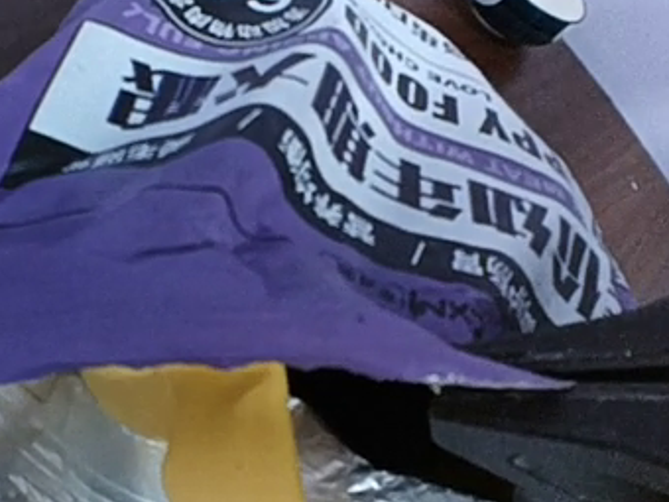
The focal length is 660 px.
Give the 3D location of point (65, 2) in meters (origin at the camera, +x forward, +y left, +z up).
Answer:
(0.373, 0.162, 0.160)

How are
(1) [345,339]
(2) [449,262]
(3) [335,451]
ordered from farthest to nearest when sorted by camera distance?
1. (2) [449,262]
2. (3) [335,451]
3. (1) [345,339]

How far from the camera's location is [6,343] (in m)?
0.103

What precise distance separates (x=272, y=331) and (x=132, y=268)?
0.029m

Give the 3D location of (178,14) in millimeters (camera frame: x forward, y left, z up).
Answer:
(185, 44, 71)

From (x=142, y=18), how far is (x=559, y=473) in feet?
0.525

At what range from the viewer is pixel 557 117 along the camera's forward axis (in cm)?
56.1

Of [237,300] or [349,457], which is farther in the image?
[349,457]

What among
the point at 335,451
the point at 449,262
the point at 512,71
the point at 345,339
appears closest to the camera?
the point at 345,339

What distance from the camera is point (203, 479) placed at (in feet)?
0.313

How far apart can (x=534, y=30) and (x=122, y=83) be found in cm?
45.3

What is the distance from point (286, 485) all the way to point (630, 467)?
52 mm

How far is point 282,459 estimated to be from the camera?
0.328ft

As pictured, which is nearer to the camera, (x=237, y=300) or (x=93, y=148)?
(x=237, y=300)

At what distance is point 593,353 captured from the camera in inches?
3.86

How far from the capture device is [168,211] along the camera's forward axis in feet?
0.385

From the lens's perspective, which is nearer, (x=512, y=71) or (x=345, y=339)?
(x=345, y=339)

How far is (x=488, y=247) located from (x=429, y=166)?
0.028 meters

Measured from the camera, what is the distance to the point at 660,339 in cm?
9.3

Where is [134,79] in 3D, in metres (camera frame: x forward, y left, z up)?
(0.166, 0.051, 0.046)

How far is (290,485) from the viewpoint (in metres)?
0.096

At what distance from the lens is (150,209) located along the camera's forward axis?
118 millimetres

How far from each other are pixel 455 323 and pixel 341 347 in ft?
0.163
